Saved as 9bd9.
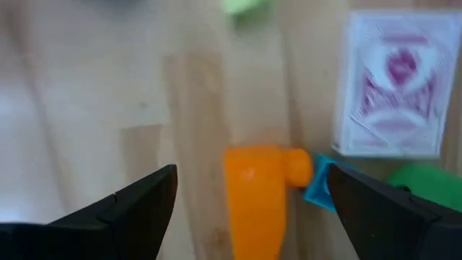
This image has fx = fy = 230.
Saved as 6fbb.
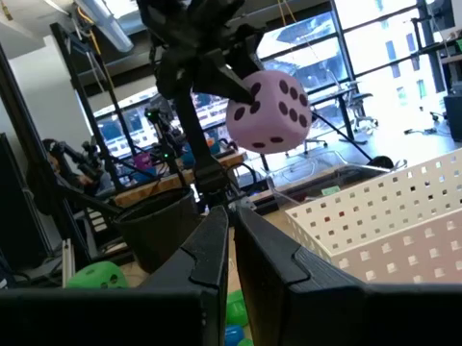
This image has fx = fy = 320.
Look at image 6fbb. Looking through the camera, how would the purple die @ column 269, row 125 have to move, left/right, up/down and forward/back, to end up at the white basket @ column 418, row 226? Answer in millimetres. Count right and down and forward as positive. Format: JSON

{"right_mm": 114, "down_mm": 100, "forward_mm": -84}

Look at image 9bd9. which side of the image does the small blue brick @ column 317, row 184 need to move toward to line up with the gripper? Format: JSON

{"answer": "left"}

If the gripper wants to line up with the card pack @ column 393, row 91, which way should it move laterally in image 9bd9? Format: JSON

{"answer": "right"}

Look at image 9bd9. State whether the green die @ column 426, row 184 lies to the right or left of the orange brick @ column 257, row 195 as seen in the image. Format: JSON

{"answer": "right"}

